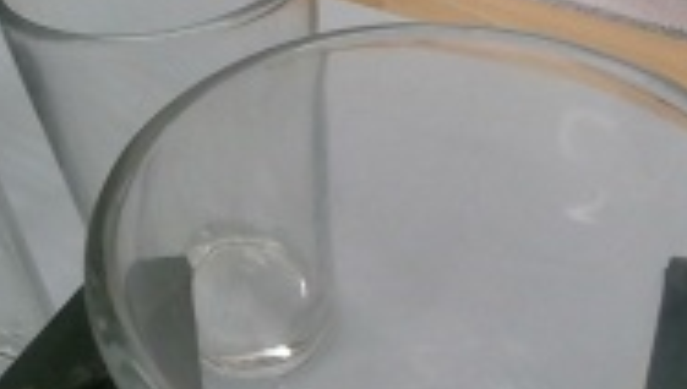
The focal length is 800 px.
- the spot at (49,9) distance to camera: 0.168 m
- camera-to-spot at (130,108) distance: 0.145 m
- range to the spot at (16,181): 0.277 m
- excess range of the spot at (16,188) relative to the spot at (130,67): 0.134 m
- the spot at (130,100) distance from lens: 0.144 m
